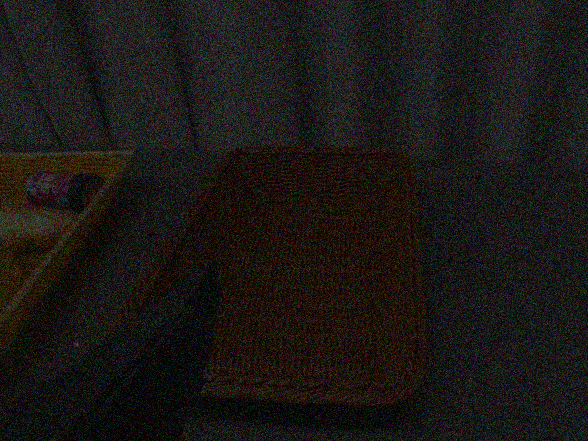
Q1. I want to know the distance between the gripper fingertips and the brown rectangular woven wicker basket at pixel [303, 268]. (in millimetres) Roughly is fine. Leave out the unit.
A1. 401

